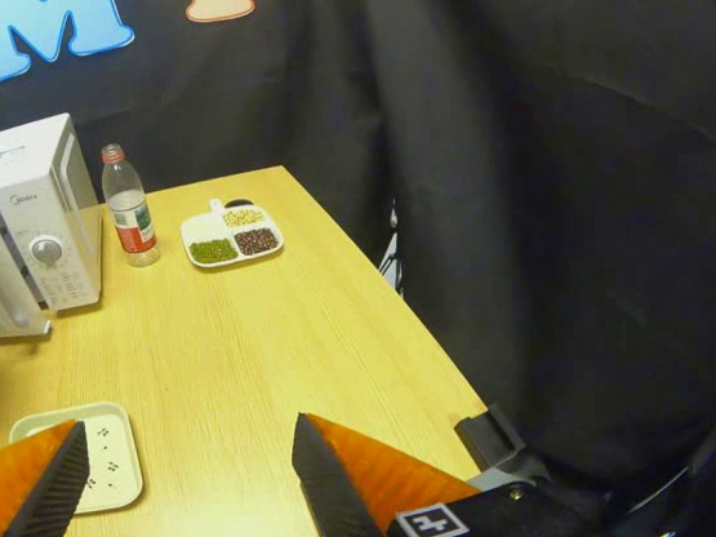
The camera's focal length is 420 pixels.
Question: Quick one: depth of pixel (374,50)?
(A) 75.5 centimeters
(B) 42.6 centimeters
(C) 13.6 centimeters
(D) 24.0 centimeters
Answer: A

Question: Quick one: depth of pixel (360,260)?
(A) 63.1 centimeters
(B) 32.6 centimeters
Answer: A

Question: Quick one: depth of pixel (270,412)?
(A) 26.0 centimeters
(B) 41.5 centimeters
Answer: B

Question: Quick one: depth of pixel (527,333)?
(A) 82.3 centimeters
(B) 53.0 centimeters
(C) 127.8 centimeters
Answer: A

